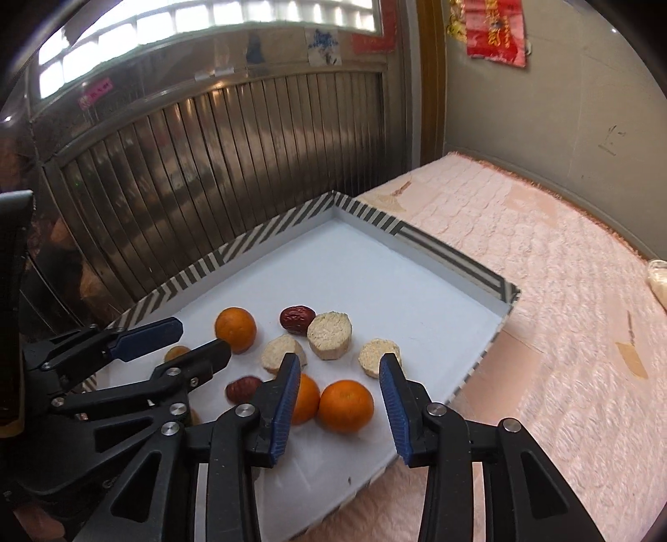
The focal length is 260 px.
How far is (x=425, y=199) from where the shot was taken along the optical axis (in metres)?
0.33

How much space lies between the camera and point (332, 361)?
0.18m

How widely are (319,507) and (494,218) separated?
36.7 centimetres

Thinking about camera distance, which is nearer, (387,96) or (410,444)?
(410,444)

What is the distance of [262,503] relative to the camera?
11.1 centimetres

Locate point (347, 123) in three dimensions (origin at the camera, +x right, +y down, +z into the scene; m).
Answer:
(0.026, -0.340, 0.423)

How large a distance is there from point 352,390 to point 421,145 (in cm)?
66.1

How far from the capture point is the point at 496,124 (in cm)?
45.3

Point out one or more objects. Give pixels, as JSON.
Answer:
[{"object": "pink quilt", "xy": [563, 313]}]

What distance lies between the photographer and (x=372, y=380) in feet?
0.54

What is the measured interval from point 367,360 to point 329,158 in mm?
419

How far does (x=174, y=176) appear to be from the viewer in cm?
26.8

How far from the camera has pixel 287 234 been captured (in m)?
0.27

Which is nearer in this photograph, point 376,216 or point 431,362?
point 431,362

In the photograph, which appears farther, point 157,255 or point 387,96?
point 387,96

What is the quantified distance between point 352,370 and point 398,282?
0.301 feet

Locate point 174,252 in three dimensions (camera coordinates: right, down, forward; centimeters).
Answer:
(-23.7, -6.4, 32.3)

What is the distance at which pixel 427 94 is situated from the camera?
468mm
